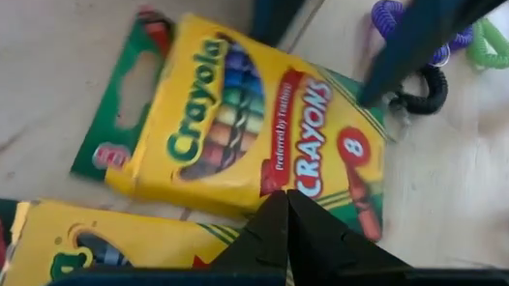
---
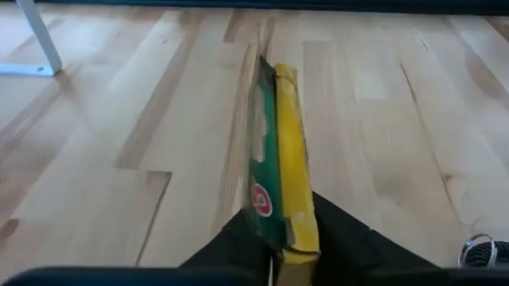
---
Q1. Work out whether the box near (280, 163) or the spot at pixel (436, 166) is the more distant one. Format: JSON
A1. {"result": "spot at pixel (436, 166)"}

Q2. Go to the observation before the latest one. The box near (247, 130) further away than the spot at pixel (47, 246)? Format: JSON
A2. {"result": true}

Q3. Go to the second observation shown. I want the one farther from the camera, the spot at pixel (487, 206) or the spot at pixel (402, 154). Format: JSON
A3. {"result": "spot at pixel (402, 154)"}

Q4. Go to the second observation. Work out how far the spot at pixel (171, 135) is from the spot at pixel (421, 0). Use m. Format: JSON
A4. {"result_m": 0.343}

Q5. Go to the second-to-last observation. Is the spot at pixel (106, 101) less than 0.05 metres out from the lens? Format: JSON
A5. {"result": false}

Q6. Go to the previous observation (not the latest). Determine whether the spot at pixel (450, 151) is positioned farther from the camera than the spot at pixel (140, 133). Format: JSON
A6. {"result": true}

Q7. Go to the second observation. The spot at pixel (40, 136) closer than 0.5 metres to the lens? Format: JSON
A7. {"result": true}

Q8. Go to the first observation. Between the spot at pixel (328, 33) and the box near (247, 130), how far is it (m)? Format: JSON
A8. {"result_m": 0.086}

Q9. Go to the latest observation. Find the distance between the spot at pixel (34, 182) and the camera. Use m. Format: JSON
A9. {"result_m": 0.201}

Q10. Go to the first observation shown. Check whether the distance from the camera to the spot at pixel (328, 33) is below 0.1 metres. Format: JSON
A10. {"result": false}

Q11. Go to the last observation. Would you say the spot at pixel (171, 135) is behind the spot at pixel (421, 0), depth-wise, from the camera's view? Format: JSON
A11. {"result": false}

